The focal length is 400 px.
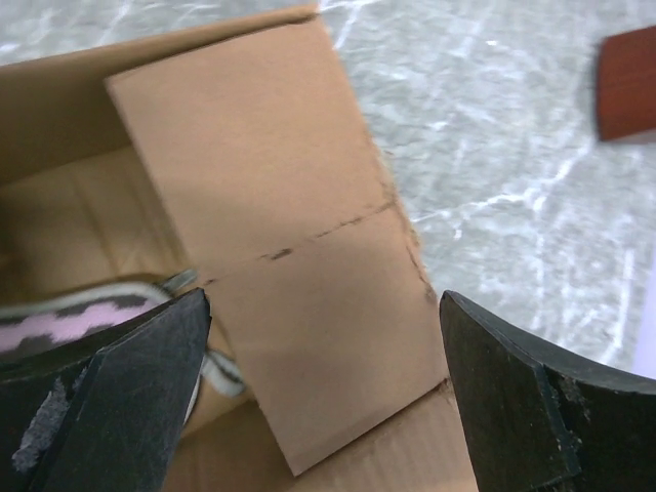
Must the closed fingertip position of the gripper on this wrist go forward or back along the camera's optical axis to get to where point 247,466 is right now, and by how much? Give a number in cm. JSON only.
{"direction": "forward", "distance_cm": 3.0}

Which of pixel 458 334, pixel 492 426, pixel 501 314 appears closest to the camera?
pixel 492 426

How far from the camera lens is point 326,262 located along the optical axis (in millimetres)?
158

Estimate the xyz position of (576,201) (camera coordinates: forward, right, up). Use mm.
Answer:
(367, 221, 39)

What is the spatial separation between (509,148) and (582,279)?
0.498 feet

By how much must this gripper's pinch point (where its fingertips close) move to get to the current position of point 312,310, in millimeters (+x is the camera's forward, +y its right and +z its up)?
(8, -4, -7)

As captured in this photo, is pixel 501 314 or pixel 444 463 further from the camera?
pixel 501 314

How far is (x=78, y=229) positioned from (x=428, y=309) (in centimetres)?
18.1

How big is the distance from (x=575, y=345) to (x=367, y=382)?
0.307 meters

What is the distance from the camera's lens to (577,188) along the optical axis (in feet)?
1.202

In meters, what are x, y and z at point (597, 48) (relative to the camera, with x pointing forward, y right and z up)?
(0.363, 0.238, 0.177)

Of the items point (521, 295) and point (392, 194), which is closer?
point (392, 194)

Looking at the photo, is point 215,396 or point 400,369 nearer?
point 400,369

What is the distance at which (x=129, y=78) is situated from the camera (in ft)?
0.437

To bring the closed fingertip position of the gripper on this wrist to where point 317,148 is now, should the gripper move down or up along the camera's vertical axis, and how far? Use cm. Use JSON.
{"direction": "up", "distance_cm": 5.5}

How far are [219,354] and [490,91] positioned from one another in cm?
27.8

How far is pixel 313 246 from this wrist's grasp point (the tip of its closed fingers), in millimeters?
19

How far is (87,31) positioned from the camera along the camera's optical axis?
0.689 ft

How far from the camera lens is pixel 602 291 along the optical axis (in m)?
0.391

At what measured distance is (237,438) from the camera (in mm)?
204

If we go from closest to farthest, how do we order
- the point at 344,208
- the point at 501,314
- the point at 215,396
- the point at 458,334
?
the point at 458,334
the point at 344,208
the point at 215,396
the point at 501,314

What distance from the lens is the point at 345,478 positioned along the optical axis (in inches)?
6.27

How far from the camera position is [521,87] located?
330mm

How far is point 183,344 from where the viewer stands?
0.422 ft

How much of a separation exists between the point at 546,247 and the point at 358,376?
0.266m

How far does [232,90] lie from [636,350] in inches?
18.85

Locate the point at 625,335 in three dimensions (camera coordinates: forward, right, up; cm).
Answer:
(41.2, 29.9, -9.5)
